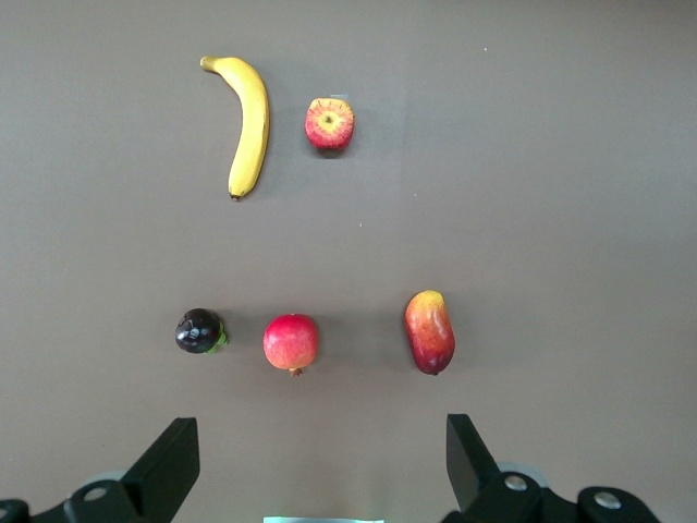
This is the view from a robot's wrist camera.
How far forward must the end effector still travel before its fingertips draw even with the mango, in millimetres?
About 416 mm.
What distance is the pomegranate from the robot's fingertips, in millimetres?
About 411 mm.
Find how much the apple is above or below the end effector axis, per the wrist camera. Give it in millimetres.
Up: 207 mm.
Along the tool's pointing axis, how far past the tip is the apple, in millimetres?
About 387 mm.
